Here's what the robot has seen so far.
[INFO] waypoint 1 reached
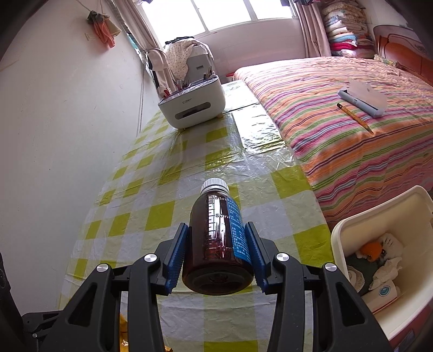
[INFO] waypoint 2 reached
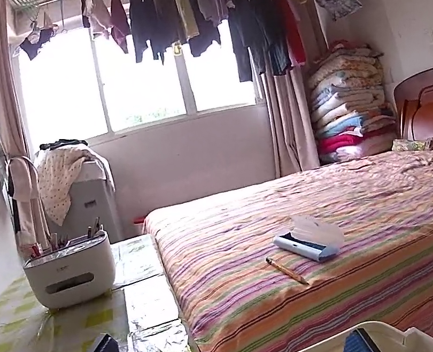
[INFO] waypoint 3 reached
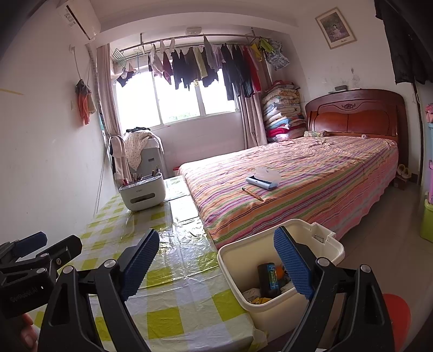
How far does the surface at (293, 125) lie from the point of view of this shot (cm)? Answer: Approximately 240.0 centimeters.
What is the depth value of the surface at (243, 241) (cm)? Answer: 34.1 centimeters from the camera.
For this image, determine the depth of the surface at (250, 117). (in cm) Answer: The surface at (250, 117) sits about 288.0 centimeters away.
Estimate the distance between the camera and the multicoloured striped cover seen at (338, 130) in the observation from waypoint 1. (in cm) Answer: Looks like 25.8 centimeters.
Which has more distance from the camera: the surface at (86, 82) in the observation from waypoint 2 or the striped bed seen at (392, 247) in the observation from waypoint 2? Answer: I think the surface at (86, 82) in the observation from waypoint 2.
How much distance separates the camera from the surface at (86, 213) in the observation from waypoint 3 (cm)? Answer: It's 91.5 centimeters away.
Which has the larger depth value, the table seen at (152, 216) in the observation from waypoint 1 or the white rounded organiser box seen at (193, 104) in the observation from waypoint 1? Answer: The white rounded organiser box is more distant.
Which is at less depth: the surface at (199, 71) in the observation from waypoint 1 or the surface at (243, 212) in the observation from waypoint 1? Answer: The surface at (243, 212) in the observation from waypoint 1 is nearer the lens.
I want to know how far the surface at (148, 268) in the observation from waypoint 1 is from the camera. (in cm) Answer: It's roughly 6.8 centimeters from the lens.
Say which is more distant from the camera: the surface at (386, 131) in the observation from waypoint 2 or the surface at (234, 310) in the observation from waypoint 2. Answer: Probably the surface at (386, 131) in the observation from waypoint 2.
